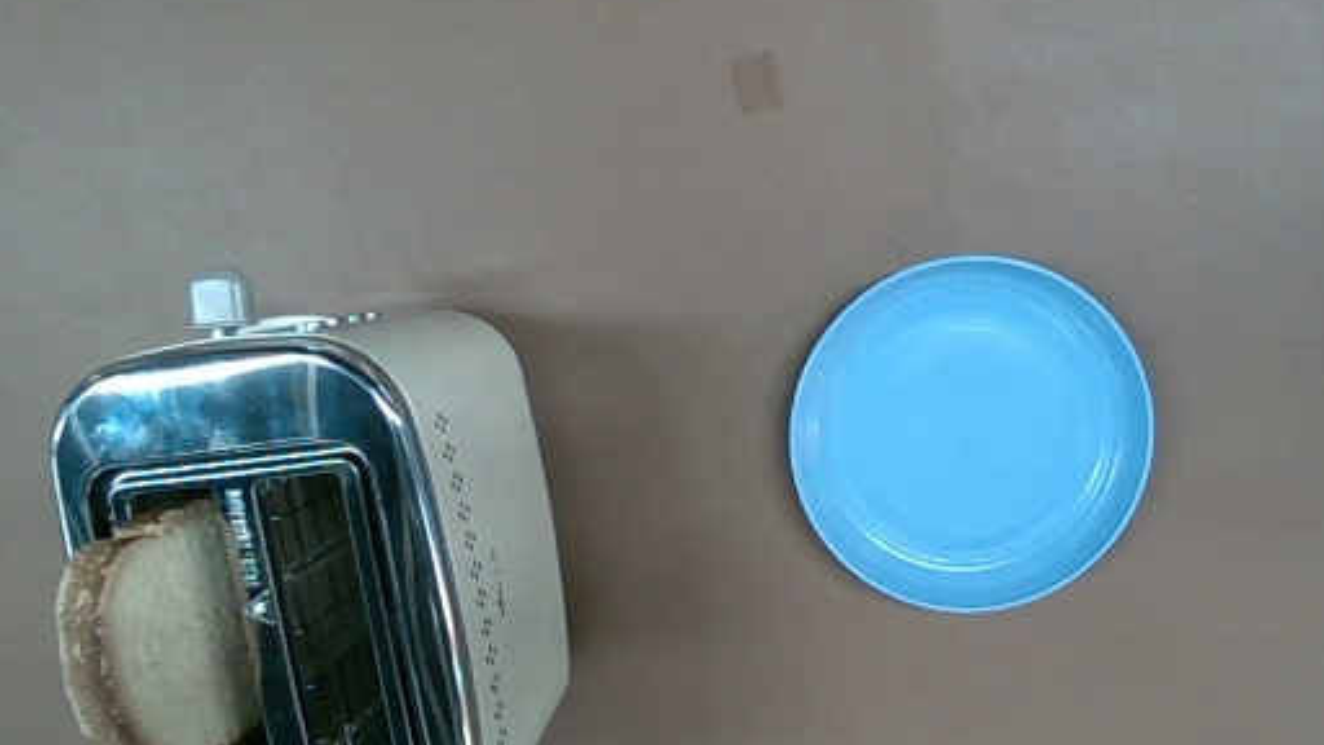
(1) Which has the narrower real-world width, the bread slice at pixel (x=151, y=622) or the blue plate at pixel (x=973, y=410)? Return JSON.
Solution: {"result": "bread slice"}
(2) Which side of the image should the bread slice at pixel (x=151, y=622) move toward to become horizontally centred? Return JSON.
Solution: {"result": "right"}
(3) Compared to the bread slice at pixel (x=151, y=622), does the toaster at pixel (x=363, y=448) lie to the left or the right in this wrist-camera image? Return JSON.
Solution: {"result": "right"}
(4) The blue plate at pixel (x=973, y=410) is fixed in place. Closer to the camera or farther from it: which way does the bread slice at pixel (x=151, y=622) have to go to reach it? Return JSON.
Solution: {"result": "farther"}
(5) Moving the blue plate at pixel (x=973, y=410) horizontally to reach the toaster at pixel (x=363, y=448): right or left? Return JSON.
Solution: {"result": "left"}
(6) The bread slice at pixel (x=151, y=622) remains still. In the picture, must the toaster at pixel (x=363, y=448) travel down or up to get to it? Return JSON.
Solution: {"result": "down"}
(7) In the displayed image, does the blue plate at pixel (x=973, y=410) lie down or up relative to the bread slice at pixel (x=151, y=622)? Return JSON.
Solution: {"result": "up"}
